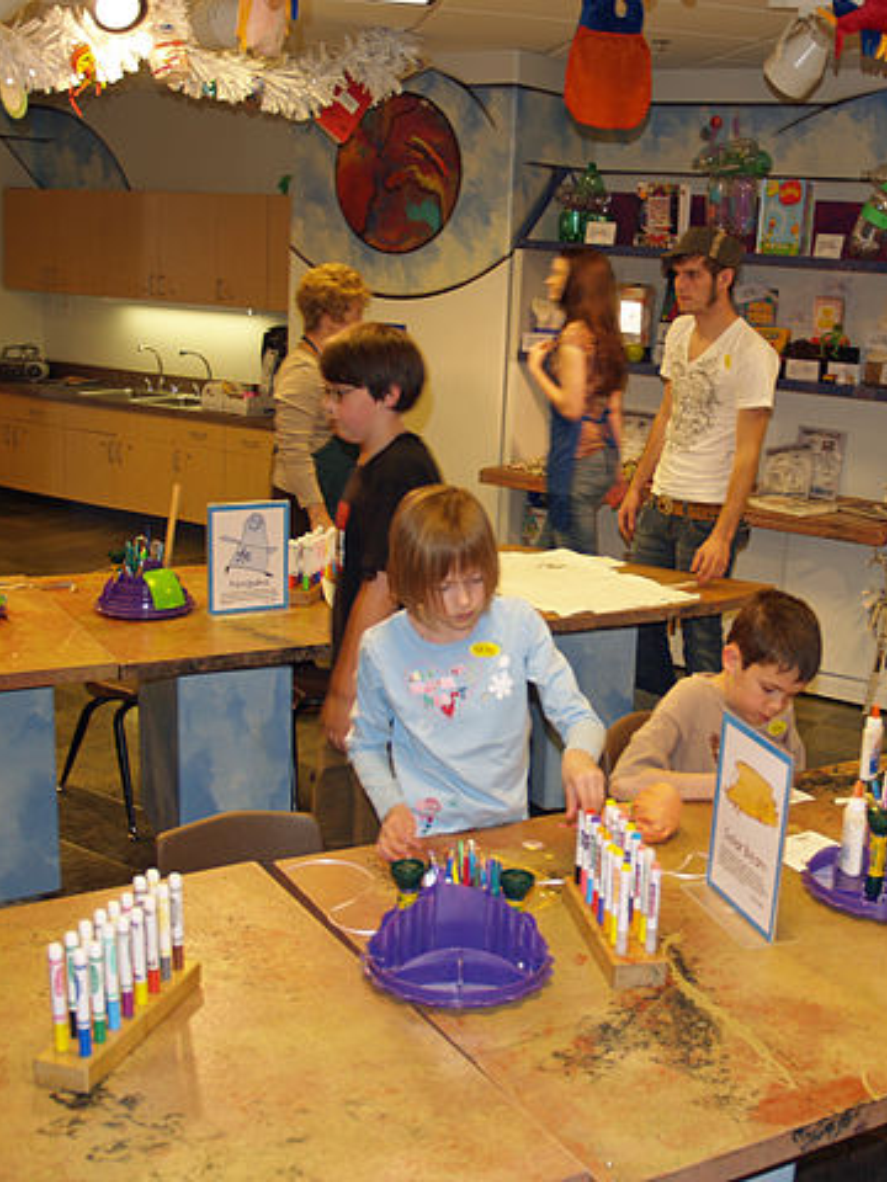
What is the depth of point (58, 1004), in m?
1.732
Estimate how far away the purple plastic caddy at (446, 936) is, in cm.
203.1
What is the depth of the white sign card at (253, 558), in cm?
407.4
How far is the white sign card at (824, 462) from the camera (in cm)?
644.5
